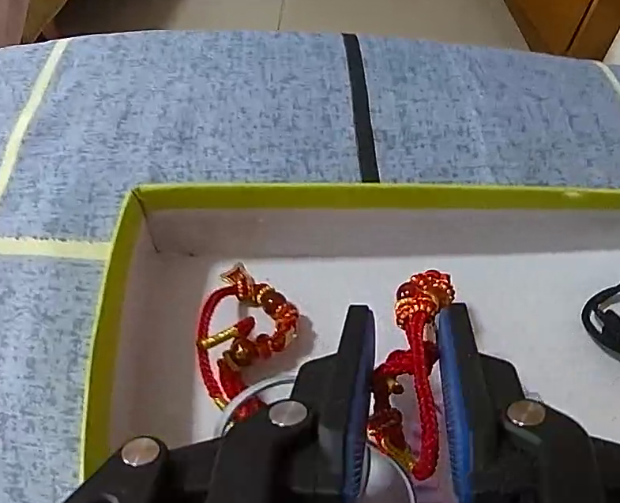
> I'd like the distance from the camera to the spot at (205, 330). Report lengths in cm. Number only.
14.1
> Relative to the camera, is the spot at (523, 28) farther off than the spot at (519, 447)?
Yes.
> Looking at this photo, what's the depth of the spot at (351, 487), in cm? Number only.
6.7
> Estimate the distance between the camera and the spot at (31, 208). Report lengths in cm. Number only.
16.6
> Would you say the spot at (273, 347) sits under 10 centimetres away from the camera?
No.
> Estimate the true distance between the spot at (519, 447) and the spot at (31, 208). Report lengths in cm. Number only.
17.7
